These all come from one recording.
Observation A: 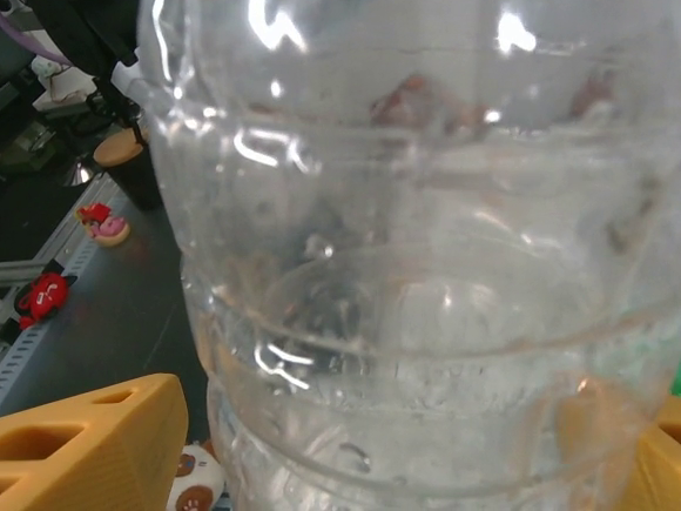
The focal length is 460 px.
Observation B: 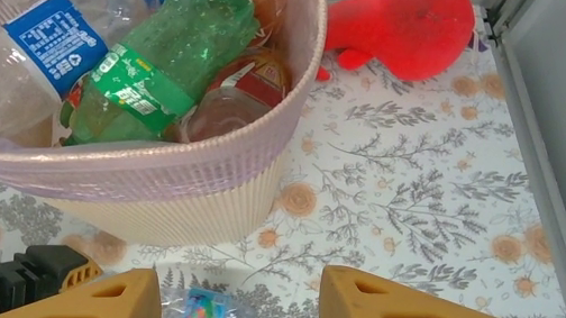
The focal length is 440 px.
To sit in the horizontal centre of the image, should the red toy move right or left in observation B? left
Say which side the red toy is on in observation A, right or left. left
